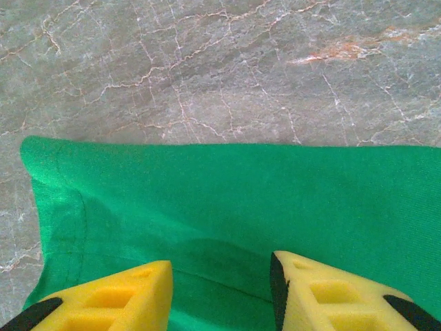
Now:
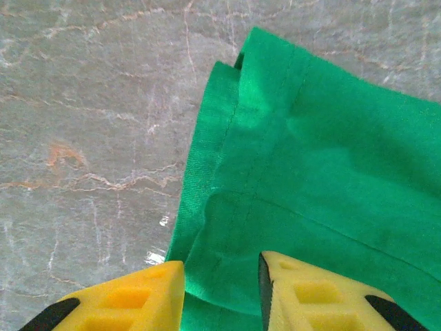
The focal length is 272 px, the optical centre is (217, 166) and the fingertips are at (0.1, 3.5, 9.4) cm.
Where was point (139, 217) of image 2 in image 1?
[28, 289]
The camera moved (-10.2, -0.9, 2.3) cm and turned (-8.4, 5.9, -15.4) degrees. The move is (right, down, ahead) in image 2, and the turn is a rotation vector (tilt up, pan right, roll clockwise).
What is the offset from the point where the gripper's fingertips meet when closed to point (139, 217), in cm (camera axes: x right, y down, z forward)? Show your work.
Match in image 1: (28, 289)
Lens distortion: small
Without the rotation = (28, 289) rotated by (8.4, -5.9, 15.4) degrees = (-30, 193)
Parallax in x = -30 - 139 = -169 px
Pixels from centre = -30 - 217 = -247 px
Depth = (focal length · move right - pixels from centre · move ahead) / parallax = (272 · (-10.2) - (-247) · 2.3) / (-169) = (-2774.4 - (-568.1)) / (-169) = -2206.3 / (-169) = 13.1 cm
Right of the camera = (x - centre x) · depth / focal length = (139 - 217) · 13.1 / 272 = -3.8 cm
Down from the camera = (y - centre y) · depth / focal length = (217 - 166) · 13.1 / 272 = 2.5 cm
From the fingertips = (right, down, depth) - fingertips = (-3.8, 2.5, 13.1) - (0.1, 3.5, 9.4) = (-3.9, -1.0, 3.7) cm
Between the fingers? no
